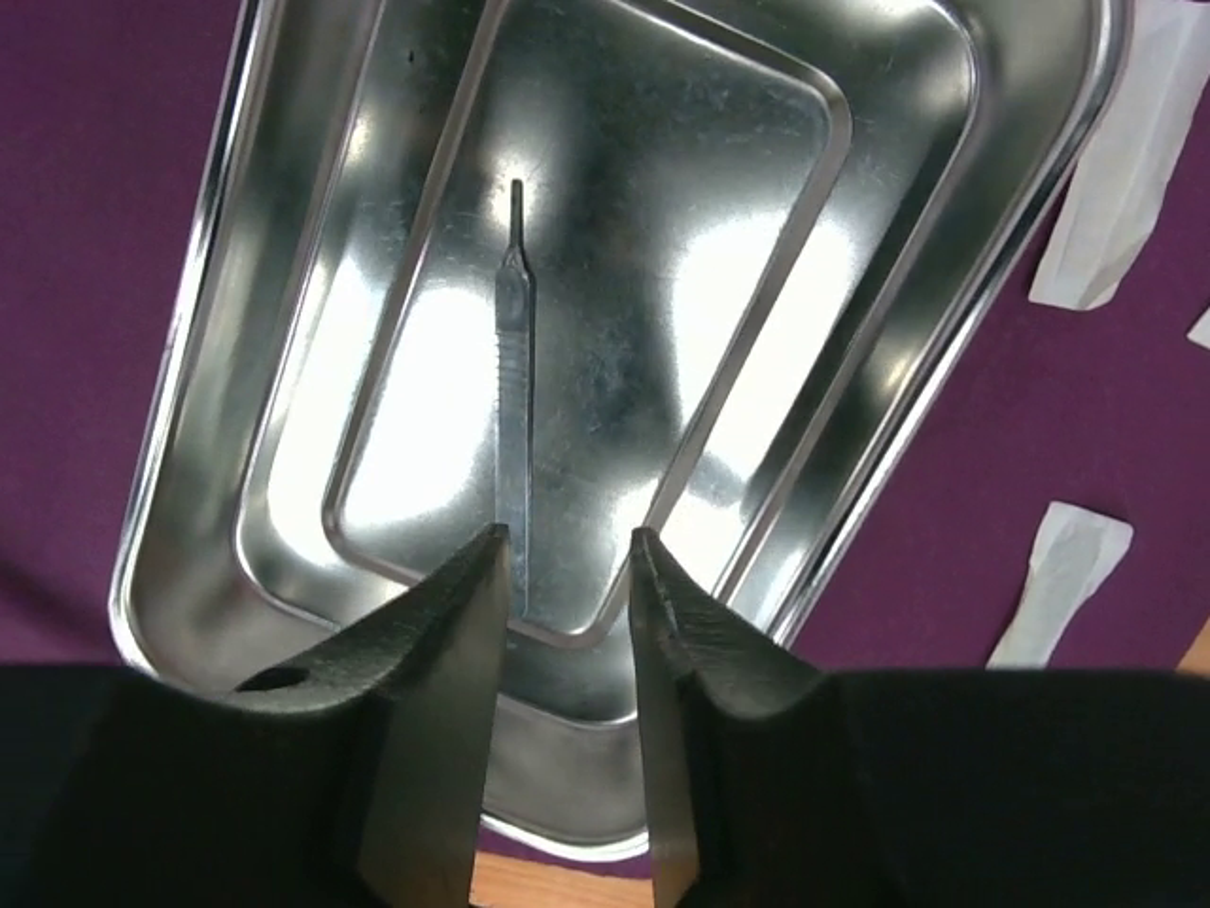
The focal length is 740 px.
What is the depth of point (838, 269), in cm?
19.0
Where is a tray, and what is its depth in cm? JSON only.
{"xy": [787, 197], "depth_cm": 18.6}
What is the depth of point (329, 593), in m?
0.230
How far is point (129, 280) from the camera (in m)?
0.203
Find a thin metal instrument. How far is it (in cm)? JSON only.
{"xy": [515, 279], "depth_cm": 19.7}
